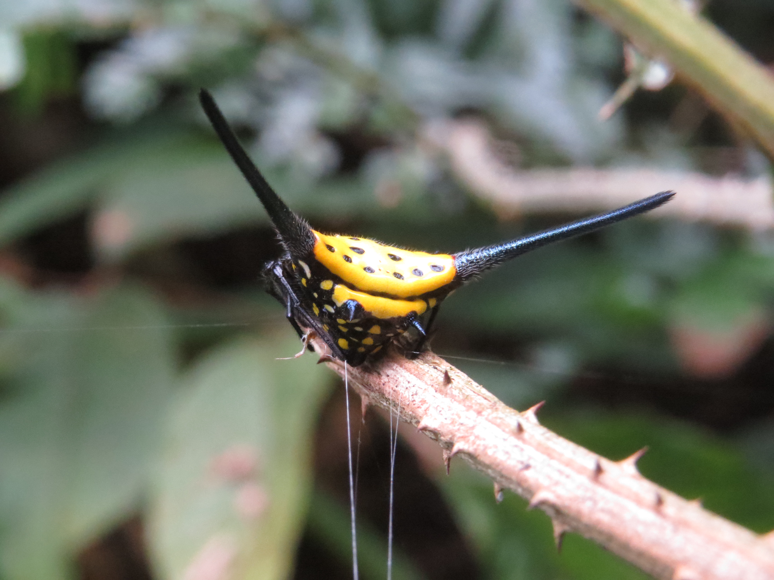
How far is the spiny orb-weaver spider from me, looking through this camera? In cm, please.
5.4 cm
How far is the point at <430, 425> from me, looking through this camera? In cm, please.
4.5 cm
How far is the point at <612, 494> from me, looking through this camera? In cm, please.
4.2 cm
How far is the point at <379, 256> from me, looking through this camera? In cm, please.
5.5 cm
How far is the point at <574, 455> from me, looking through this camera? In cm, please.
4.3 cm
